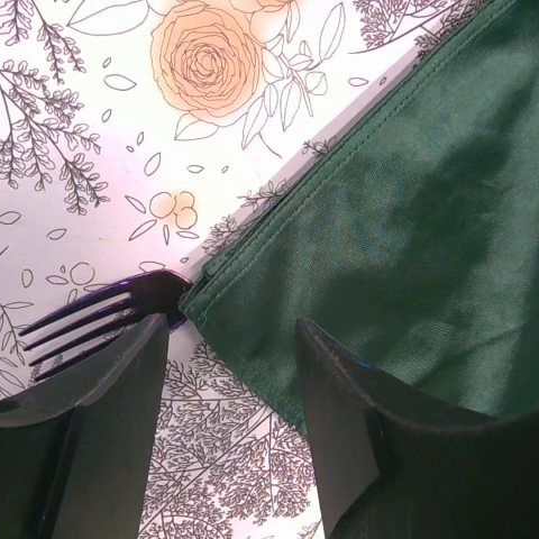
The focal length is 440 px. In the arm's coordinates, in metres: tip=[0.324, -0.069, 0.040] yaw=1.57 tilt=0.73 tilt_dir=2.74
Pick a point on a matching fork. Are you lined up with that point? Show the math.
Matching fork: at (151, 292)
Going straight down, the gripper lands at: (220, 316)
Gap right in the image ≈ -0.022 m
Gap up in the image ≈ 0.008 m
Image right, in the arm's axes = (cos(yaw), sin(yaw)) = (cos(1.57), sin(1.57)) = (0.001, 1.000)
Image up, in the arm's axes = (-sin(yaw), cos(yaw)) = (-1.000, 0.001)
Move = gap right × image right + gap up × image up = -0.022 × (0.001, 1.000) + 0.008 × (-1.000, 0.001) = (-0.008, -0.022) m
Goal = tip + move = (0.324, -0.069) + (-0.008, -0.022) = (0.316, -0.091) m
Length of the move = √((-0.008)² + (-0.022)²) = 0.023 m
Lined up (within 0.02 m)? 0.023 ≥ 0.02, so no
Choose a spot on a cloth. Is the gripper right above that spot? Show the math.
Cloth: at (438, 244)
Going straight down, the gripper lands at: (220, 316)
Gap right in the image ≈ 0.100 m
Gap up in the image ≈ 0.021 m
Image right, in the arm's axes = (cos(yaw), sin(yaw)) = (cos(1.57), sin(1.57)) = (0.001, 1.000)
Image up, in the arm's axes = (-sin(yaw), cos(yaw)) = (-1.000, 0.001)
Move = gap right × image right + gap up × image up = 0.100 × (0.001, 1.000) + 0.021 × (-1.000, 0.001) = (-0.021, 0.100) m
Goal = tip + move = (0.324, -0.069) + (-0.021, 0.100) = (0.303, 0.031) m
Length of the move = √((-0.021)² + 0.100²) = 0.102 m
Lined up (within 0.02 m)? 0.102 ≥ 0.02, so no
